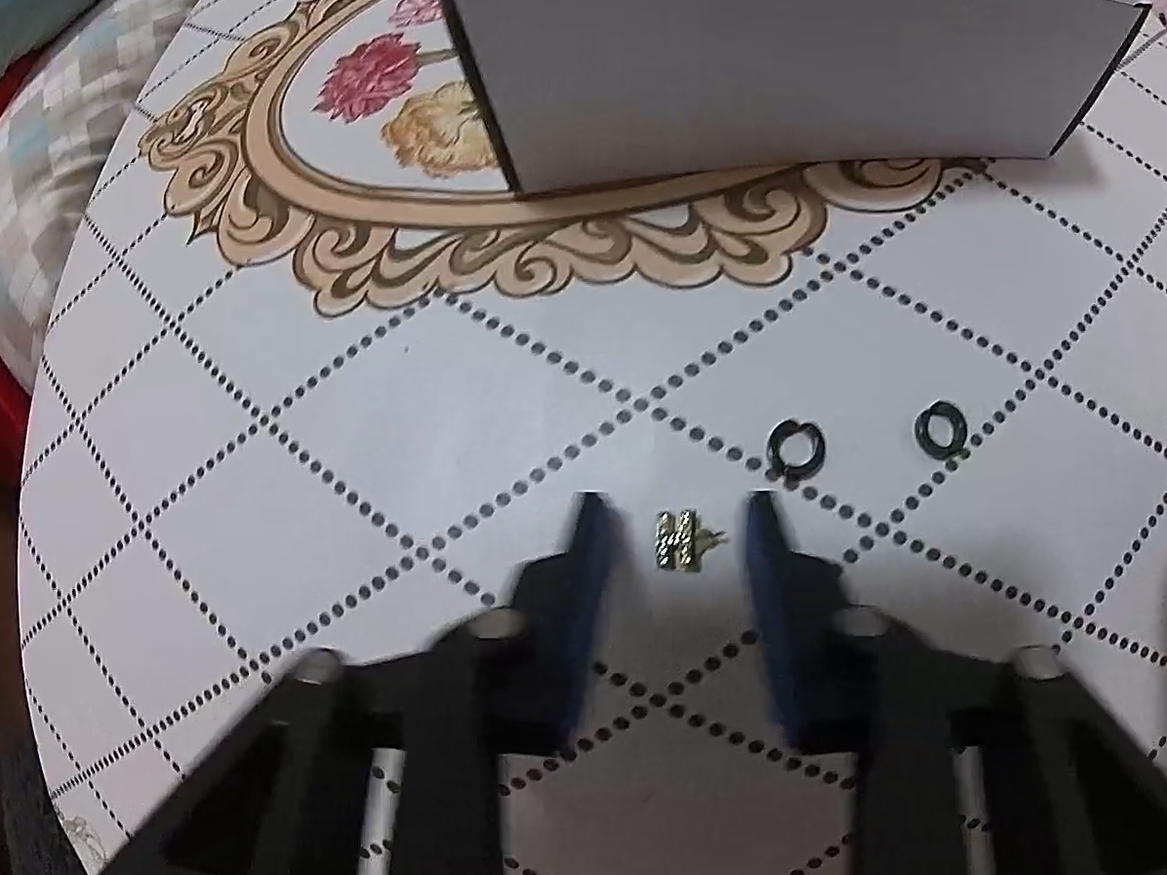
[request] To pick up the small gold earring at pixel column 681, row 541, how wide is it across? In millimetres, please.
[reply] About 15 millimetres.
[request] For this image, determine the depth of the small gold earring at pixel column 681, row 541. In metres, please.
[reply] About 0.127 metres.
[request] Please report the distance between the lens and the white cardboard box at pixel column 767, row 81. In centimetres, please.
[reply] About 13.3 centimetres.
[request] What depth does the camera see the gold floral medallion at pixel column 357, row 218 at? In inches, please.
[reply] About 6.3 inches.
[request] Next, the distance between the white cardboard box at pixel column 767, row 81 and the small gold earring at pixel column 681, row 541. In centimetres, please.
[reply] About 10.9 centimetres.
